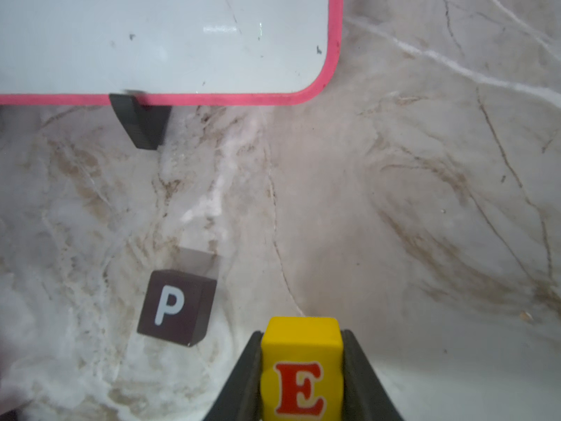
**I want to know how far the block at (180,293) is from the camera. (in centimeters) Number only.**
11.9

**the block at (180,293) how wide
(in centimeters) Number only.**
3.3

